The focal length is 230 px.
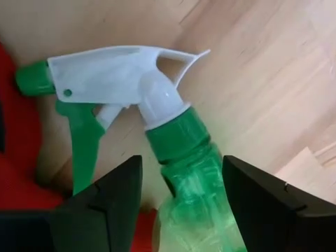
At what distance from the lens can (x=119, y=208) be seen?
0.230 ft

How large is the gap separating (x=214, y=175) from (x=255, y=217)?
0.034 m

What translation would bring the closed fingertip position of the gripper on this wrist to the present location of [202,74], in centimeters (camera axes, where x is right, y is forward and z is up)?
(1.2, 2.5, 5.1)

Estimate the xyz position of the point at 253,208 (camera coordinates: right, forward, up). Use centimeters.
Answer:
(2.9, 7.7, -2.8)

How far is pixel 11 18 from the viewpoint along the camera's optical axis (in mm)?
98

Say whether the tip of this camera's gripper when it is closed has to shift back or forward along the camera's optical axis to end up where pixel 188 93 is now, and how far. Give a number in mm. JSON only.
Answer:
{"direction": "forward", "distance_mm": 28}

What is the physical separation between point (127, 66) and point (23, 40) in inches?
1.99

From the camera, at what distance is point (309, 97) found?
6.43 inches

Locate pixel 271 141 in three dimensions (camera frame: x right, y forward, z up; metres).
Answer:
(0.077, 0.171, -0.011)

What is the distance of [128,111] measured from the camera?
0.132m

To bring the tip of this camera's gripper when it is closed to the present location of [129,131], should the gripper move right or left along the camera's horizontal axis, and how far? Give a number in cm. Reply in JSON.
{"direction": "left", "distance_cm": 3.1}

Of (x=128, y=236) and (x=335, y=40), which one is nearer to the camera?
(x=128, y=236)

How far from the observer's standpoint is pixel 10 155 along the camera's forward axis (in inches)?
3.69

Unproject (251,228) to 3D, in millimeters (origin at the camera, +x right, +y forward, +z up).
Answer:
(29, 79, -36)

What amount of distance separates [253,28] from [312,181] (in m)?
0.154

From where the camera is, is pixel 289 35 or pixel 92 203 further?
pixel 289 35

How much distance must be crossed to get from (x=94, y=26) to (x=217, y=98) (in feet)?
0.267

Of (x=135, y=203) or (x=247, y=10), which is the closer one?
(x=135, y=203)

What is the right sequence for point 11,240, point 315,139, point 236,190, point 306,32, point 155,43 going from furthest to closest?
point 315,139 > point 306,32 > point 155,43 > point 236,190 > point 11,240

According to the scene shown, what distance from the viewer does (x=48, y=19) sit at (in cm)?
10.2

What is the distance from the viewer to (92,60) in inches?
3.90

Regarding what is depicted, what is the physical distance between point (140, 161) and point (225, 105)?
74 mm

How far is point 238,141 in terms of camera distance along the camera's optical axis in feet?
0.535

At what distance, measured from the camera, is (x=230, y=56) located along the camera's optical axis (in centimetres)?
13.5

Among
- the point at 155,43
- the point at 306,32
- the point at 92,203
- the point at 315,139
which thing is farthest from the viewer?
the point at 315,139

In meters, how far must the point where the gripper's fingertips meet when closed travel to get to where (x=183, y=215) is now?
0.024

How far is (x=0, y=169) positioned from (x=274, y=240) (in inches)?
4.01
